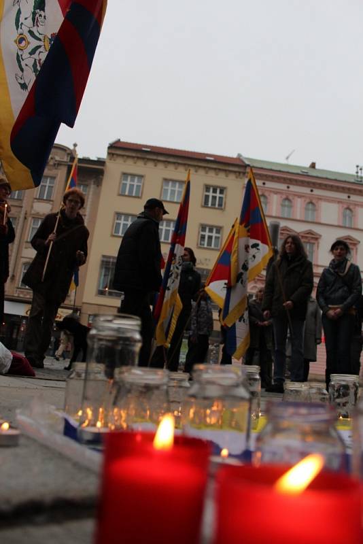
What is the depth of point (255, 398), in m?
2.135
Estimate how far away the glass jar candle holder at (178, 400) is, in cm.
182.1
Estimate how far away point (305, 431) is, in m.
0.589
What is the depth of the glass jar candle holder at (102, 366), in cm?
125.0
